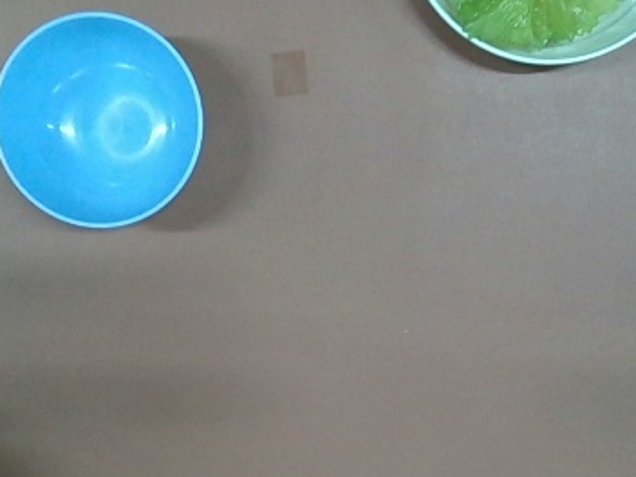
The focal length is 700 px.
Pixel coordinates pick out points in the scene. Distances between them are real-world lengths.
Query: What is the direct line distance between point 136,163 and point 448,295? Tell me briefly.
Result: 24.0 cm or so.
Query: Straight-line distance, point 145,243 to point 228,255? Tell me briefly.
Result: The distance is about 6.1 cm.
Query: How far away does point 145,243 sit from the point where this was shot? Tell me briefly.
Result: That's 50.2 cm.
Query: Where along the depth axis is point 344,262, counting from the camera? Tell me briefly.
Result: Maybe 50.5 cm.
